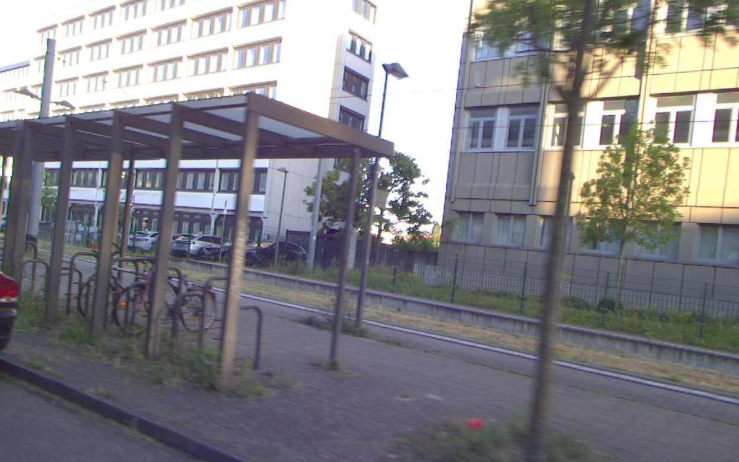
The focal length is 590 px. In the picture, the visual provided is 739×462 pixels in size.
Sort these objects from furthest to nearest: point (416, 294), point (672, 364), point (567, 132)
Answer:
point (416, 294), point (672, 364), point (567, 132)

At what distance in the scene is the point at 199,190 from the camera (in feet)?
159

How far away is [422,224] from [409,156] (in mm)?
4170

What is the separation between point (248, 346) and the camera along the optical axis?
788 centimetres

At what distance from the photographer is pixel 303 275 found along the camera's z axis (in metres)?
26.5

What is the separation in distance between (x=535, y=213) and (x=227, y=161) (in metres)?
22.0

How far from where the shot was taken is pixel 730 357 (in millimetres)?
14711

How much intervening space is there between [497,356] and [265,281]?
15.2 m

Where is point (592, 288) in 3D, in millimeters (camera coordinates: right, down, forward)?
(9995, 2490, 26942)

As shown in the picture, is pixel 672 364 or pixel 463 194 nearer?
pixel 672 364

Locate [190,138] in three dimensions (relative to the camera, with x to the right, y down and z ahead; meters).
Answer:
(-2.42, -1.19, 7.84)

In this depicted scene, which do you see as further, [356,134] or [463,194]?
[463,194]

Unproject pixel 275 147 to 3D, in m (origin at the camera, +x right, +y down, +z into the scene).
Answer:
(-1.21, -1.02, 7.47)

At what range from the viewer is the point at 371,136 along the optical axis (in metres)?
7.13

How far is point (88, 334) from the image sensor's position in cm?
717

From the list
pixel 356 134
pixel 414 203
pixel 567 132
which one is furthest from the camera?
pixel 414 203

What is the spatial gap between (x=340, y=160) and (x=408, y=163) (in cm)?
2335

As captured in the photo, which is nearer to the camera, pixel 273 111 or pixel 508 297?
pixel 273 111

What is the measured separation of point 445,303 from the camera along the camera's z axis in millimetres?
21290

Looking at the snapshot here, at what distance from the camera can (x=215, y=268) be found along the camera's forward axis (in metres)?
25.2

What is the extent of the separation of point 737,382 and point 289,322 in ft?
31.9

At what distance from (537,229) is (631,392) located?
2140 cm

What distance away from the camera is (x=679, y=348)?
15072mm
